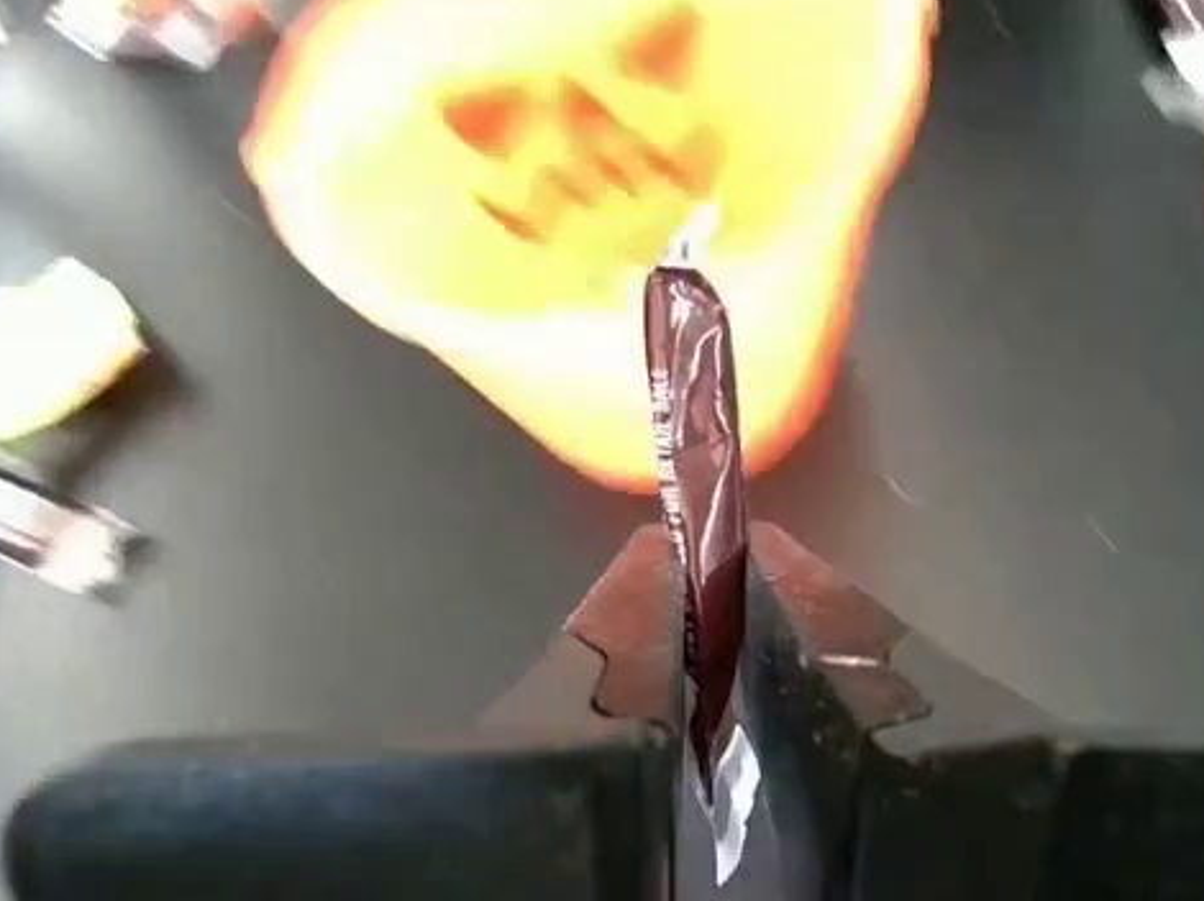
the crinkly dark brown foil wrapper at x=687, y=323 depth from viewpoint: 103mm
the crinkly dark brown foil wrapper at x=687, y=323 estimated length: 54mm
